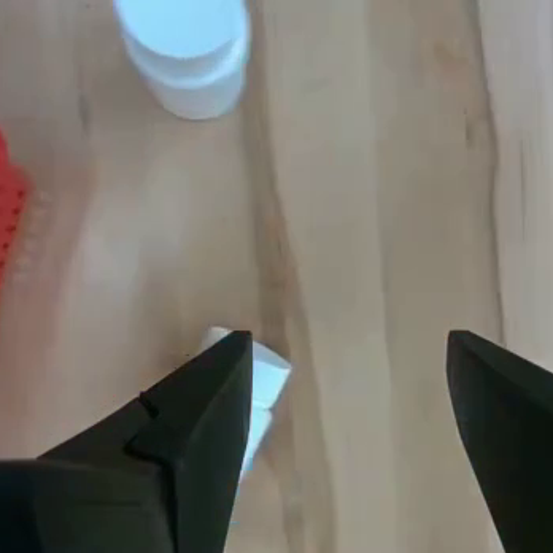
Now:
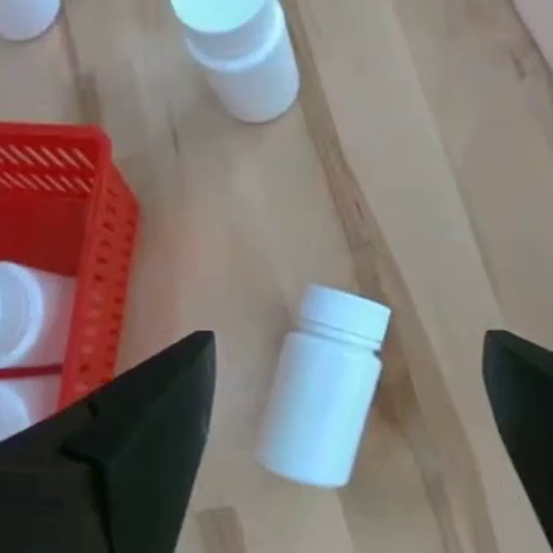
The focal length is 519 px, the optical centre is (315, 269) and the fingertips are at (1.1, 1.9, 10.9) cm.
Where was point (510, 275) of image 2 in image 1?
[407, 342]
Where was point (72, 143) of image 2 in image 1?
out of view
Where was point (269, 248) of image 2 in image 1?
[174, 267]
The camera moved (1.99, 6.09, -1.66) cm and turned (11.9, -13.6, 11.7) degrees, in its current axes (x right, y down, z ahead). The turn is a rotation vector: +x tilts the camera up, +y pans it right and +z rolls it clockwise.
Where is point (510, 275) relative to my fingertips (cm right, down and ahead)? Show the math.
Match in image 1: (407, 342)
Lens distortion: small
Without the rotation = (407, 342) rotated by (-11.9, 13.6, -11.7) degrees = (578, 430)
Disparity in y = 430 - 275 = 155 px
Pixels from centre = 430 - 269 = 161 px
Depth = (focal length · move down - pixels from centre · move ahead) / disparity = (519 · 6.09 - 161 · (-1.66)) / 155 = (3160.71 - (-267.26)) / 155 = 3427.97 / 155 = 22.1 cm
Right of the camera = (x - centre x) · depth / focal length = (510 - 315) · 22.1 / 519 = 8.3 cm
Down from the camera = (y - centre y) · depth / focal length = (275 - 269) · 22.1 / 519 = 0.3 cm
From the fingertips = (right, down, depth) - fingertips = (8.3, 0.3, 22.1) - (1.1, 1.9, 10.9) = (7.2, -1.6, 11.2) cm
Would the fingertips close on that exact spot? no
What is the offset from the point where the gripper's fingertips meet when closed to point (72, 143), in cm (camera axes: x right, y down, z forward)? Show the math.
Match in image 1: out of view, so can't triangulate
Depth ≈ 19.9 cm
Right of the camera = (x - centre x) · depth / focal length = (72 - 315) · 19.9 / 519 = -9.3 cm
Down from the camera = (y - centre y) · depth / focal length = (143 - 269) · 19.9 / 519 = -4.8 cm
From the fingertips = (right, down, depth) - fingertips = (-9.3, -4.8, 19.9) - (1.1, 1.9, 10.9) = (-10.4, -6.7, 9.0) cm
Would the fingertips close on that exact spot? no
